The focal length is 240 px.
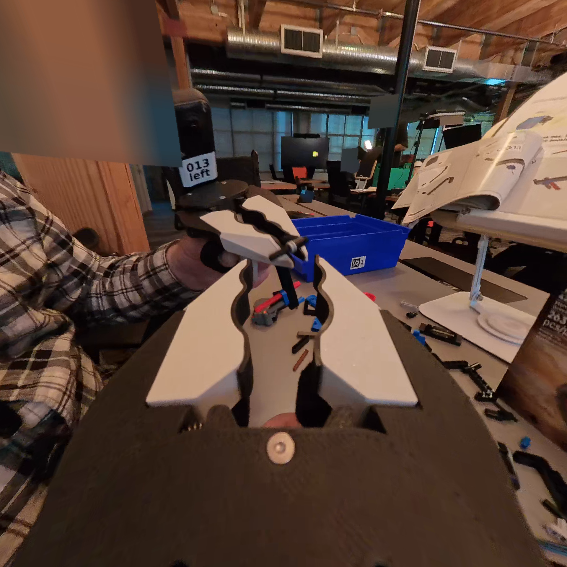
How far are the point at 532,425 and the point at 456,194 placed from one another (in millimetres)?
295

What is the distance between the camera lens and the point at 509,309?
428 mm

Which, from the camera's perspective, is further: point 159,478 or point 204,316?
point 204,316

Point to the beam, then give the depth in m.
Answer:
[286, 285], 0.192 m

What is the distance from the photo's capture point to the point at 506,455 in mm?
216

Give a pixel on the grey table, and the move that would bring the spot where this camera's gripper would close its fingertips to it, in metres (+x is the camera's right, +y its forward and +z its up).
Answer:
(383, 285), offset (0.224, 0.379, -0.019)

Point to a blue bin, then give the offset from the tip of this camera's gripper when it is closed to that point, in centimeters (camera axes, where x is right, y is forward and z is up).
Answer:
[346, 242], offset (13.8, 36.8, 7.5)

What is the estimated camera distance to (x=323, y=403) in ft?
0.844

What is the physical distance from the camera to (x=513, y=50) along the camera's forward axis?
487.7 centimetres

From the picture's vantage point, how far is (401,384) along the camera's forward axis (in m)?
0.066

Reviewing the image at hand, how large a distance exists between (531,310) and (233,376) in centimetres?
60.0

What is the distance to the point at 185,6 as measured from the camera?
3740 millimetres

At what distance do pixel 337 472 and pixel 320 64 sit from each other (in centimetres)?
569.0

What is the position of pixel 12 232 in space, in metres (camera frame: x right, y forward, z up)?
(-0.303, 0.266, 0.057)

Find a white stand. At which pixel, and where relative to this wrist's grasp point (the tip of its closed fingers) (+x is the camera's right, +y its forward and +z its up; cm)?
[472, 309], offset (34.3, 27.9, -6.3)

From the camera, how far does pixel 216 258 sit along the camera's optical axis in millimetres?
214

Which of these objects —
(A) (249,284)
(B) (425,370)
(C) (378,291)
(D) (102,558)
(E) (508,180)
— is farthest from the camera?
(C) (378,291)

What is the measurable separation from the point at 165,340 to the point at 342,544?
0.067 meters

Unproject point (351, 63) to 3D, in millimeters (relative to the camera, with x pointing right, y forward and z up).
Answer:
(1200, 4211, 3897)

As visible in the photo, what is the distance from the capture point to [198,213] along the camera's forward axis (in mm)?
220

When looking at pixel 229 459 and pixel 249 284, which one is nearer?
pixel 229 459

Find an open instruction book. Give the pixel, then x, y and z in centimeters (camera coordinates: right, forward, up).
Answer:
(490, 174), at (28.4, 32.5, 14.8)
